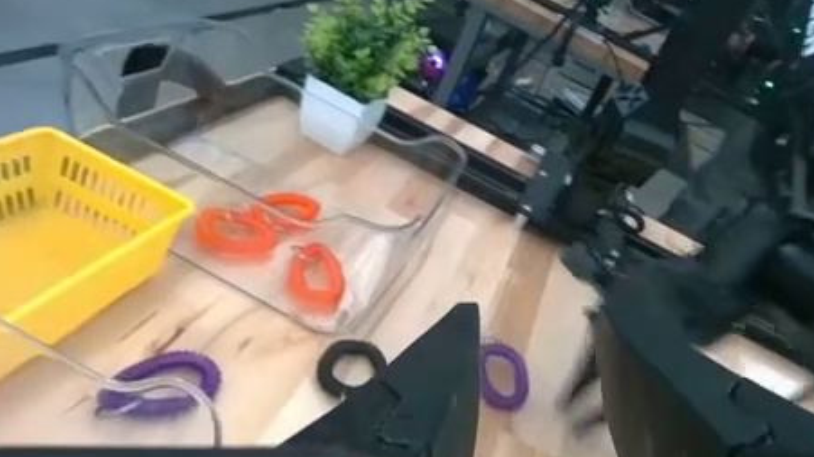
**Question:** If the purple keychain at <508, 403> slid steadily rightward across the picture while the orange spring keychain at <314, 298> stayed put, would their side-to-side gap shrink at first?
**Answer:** No.

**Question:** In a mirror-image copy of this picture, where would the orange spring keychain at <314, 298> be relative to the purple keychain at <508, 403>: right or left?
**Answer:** Right.

